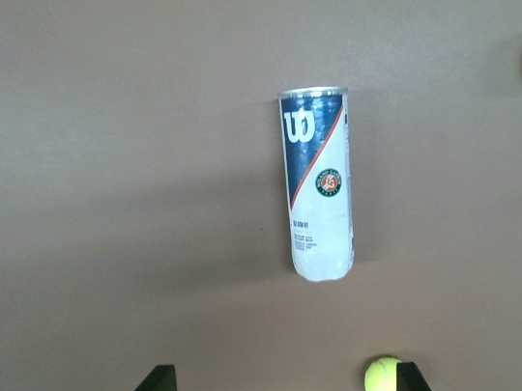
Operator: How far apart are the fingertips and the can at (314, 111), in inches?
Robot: ~11 in.
